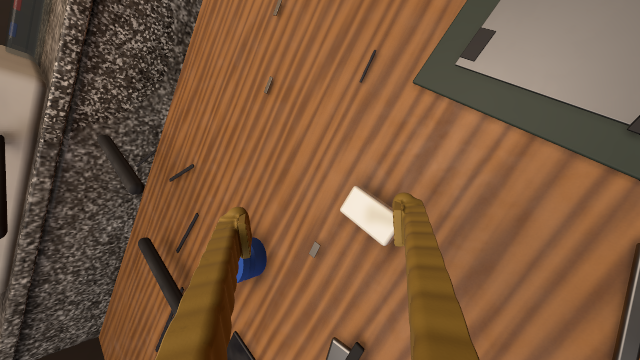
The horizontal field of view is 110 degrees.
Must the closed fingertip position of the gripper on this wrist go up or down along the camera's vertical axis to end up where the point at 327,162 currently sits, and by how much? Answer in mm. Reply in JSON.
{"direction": "up", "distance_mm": 71}

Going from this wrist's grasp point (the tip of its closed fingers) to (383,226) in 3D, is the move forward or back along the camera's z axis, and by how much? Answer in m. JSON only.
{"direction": "forward", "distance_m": 0.093}

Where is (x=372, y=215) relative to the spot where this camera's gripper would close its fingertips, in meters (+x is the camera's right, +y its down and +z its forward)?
(0.076, 0.013, 0.103)

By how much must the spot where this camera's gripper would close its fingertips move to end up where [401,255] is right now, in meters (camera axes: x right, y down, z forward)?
(0.119, 0.072, 0.102)

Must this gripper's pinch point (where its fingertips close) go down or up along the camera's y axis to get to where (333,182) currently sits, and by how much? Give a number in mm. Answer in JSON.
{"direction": "up", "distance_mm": 35}

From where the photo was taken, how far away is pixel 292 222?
0.448m

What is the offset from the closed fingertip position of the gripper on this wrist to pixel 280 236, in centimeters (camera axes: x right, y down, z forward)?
(-8.2, 7.6, 23.2)

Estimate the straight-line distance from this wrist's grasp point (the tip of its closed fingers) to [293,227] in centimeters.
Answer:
22.8

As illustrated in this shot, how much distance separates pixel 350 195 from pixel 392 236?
0.280ft

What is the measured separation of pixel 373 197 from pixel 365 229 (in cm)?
4.9

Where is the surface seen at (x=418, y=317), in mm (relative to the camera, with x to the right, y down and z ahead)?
(35, 49, 80)

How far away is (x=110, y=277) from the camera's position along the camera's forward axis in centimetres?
113.7

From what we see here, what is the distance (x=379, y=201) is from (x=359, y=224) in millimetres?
46

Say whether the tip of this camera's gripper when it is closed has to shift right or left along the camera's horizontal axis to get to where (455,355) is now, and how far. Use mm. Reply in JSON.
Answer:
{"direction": "right", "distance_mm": 38}

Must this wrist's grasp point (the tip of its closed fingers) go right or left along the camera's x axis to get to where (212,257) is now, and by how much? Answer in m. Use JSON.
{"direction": "left", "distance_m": 0.067}

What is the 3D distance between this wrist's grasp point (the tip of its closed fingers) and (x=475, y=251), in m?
0.209

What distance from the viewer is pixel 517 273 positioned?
0.262 meters

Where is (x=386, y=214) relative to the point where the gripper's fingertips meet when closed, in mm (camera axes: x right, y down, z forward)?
(94, 10, 92)

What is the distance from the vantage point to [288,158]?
1.531ft

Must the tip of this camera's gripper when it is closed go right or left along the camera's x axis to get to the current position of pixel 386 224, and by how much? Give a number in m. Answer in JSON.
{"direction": "right", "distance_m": 0.093}
